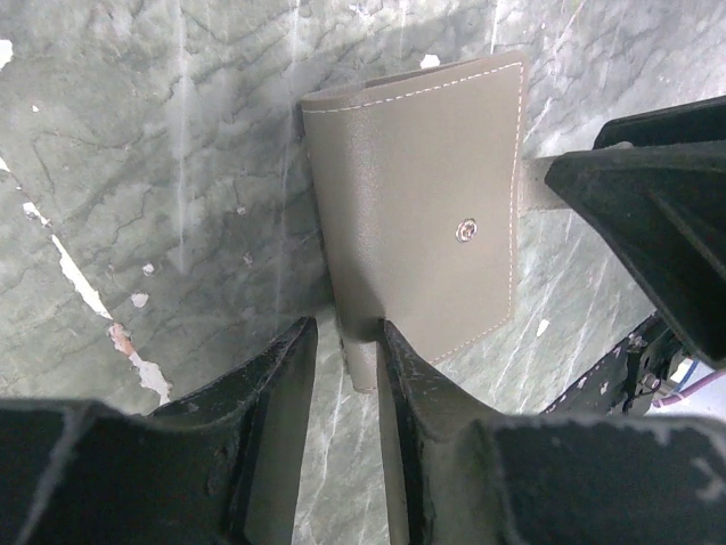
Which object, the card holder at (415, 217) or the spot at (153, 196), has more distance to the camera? the card holder at (415, 217)
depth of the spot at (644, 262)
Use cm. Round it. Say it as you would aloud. fourteen centimetres
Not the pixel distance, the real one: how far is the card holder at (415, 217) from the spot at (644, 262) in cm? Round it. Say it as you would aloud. seven centimetres
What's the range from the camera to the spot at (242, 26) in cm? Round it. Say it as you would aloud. eleven centimetres
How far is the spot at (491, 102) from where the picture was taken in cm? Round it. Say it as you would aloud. thirteen centimetres
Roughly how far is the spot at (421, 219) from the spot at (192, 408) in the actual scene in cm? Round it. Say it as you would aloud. nine centimetres
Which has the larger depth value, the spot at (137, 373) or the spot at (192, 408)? the spot at (137, 373)
